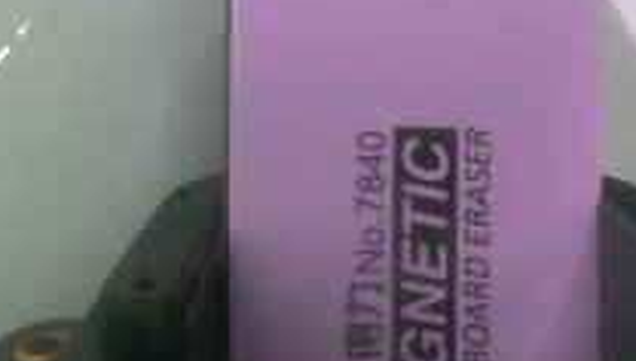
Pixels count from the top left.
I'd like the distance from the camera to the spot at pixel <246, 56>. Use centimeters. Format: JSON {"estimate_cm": 8.8}
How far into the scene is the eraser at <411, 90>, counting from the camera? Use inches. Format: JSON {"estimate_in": 3.5}
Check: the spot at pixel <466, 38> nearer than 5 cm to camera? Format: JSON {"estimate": false}
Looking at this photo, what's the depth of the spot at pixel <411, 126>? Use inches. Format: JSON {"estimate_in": 3.5}
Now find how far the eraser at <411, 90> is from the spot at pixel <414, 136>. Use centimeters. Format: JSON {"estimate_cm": 0.6}
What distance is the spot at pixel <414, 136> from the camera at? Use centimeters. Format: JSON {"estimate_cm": 8.8}
